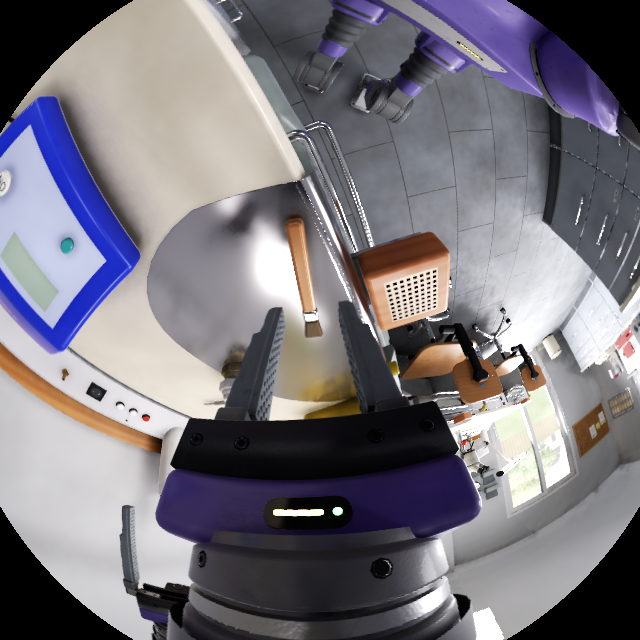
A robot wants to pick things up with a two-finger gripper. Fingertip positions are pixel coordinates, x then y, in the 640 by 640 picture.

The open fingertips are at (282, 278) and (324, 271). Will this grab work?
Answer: Yes

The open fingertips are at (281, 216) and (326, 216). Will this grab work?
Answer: No

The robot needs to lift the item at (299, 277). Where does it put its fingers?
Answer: [[287, 289], [324, 284]]

